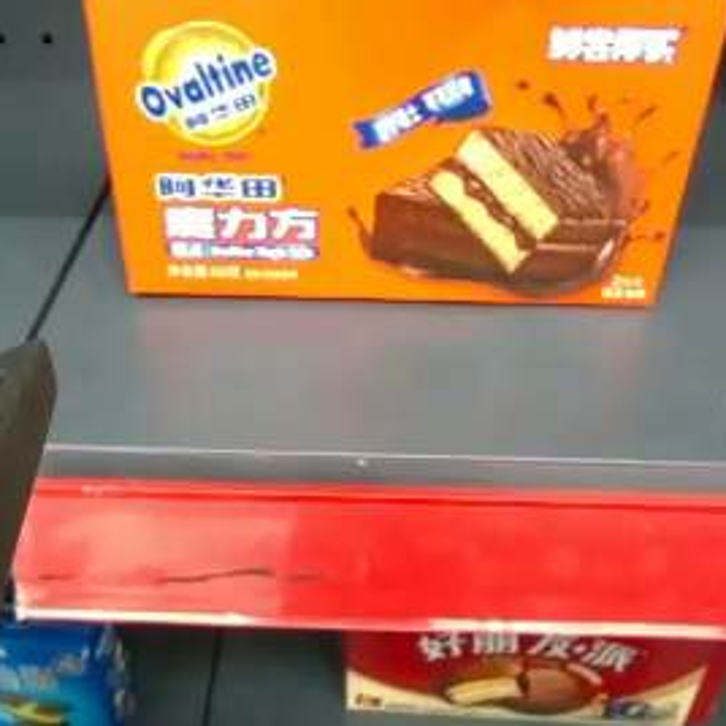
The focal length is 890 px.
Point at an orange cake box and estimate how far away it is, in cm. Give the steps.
Pixel: (404, 117)
Opposite edges: (105, 121), (701, 129)
Size in pixels = √((701 - 105)² + (129 - 121)²) = 596 px
True size ≈ 18.8 cm
Depth = focal length × true size / size in pixels = 890 × 18.8 / 596 = 28.1 cm
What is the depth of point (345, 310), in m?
0.316
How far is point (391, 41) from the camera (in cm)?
26.6
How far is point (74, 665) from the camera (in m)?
0.580
